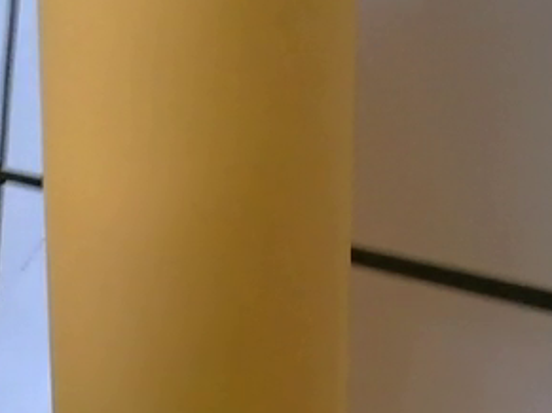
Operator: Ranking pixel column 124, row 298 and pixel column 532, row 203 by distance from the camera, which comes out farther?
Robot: pixel column 532, row 203
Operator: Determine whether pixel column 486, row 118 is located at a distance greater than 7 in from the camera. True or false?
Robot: false
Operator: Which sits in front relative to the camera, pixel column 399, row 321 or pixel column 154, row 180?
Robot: pixel column 154, row 180
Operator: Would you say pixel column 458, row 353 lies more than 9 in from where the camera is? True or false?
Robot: false
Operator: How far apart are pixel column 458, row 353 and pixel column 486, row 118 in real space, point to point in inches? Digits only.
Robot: 1.7
